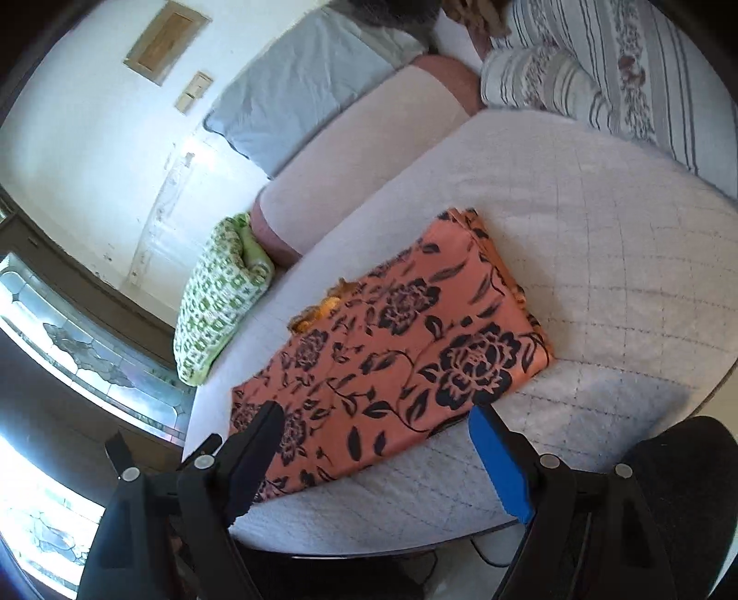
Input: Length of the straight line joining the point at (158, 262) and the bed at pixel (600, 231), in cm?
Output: around 159.6 centimeters
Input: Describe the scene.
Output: A tilted view shows a bed with a pale quilted cover beside a white wall and patterned glass windows. A cloth with a dark floral print lies in the middle, with pillows, a bolster and striped bedding around it. The dark jaws of a gripper reach in from the bottom.
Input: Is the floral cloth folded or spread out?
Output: Folded
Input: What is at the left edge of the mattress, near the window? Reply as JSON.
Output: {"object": "green and white patterned pillow"}
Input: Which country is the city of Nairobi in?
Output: Nairobi is in Kenya.
